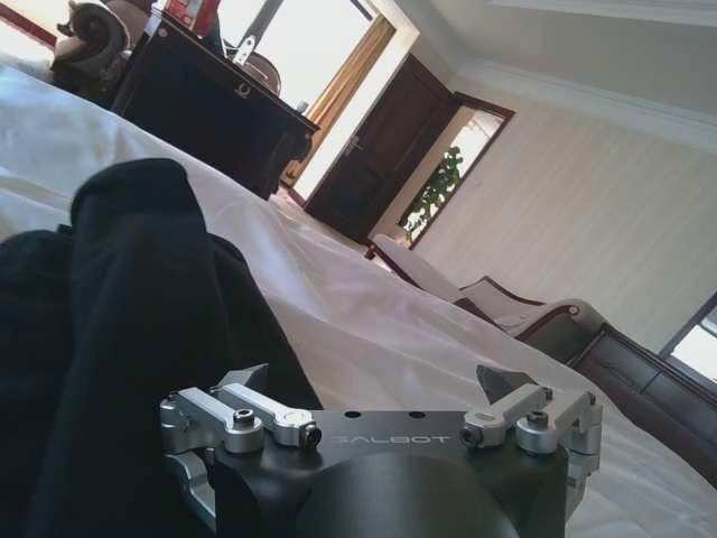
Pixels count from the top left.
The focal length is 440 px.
camera depth of the black cloth located at <123, 336>: 16 cm
pixel <667, 85> z distance from camera: 308 cm
sensor-to-pixel <639, 54> distance: 297 cm
pixel <428, 19> distance to camera: 440 cm
3D distance between pixel <660, 30> and the black cloth located at <123, 336>: 352 cm
pixel <20, 218> → pixel <428, 19> length: 497 cm
sensor-to-pixel <627, 359> distance: 258 cm
